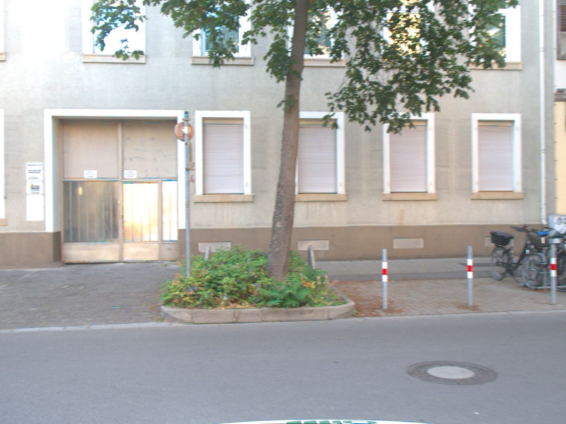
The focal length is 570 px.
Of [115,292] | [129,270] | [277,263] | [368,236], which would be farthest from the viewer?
[368,236]

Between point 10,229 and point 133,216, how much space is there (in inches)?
117

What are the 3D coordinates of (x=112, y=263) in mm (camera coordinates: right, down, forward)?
(-4619, 1313, 15626)

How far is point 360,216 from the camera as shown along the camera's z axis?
50.4 ft

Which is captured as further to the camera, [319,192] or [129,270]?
[319,192]

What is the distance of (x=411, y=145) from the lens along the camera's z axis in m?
15.6

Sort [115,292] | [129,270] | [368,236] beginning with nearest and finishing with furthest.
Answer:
[115,292] < [129,270] < [368,236]

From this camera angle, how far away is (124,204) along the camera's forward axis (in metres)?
15.4

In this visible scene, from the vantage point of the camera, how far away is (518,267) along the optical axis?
1178 cm

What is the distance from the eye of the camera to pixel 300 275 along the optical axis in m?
9.37

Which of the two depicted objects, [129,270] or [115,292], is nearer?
[115,292]

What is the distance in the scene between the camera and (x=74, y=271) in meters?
14.0

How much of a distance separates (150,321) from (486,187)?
425 inches

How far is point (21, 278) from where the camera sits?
1308cm

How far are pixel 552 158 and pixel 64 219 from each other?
13467mm

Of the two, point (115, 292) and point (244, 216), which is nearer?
point (115, 292)

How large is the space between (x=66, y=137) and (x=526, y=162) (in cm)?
1258

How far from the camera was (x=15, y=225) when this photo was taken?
14.6 meters

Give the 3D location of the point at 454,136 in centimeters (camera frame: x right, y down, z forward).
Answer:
(473, -198, 1560)

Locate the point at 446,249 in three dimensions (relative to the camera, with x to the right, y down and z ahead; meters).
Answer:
(4.47, 0.98, 15.52)

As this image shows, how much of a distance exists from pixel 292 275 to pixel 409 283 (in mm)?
3992

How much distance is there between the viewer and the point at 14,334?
7839 millimetres

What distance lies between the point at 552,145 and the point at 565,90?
1512 mm
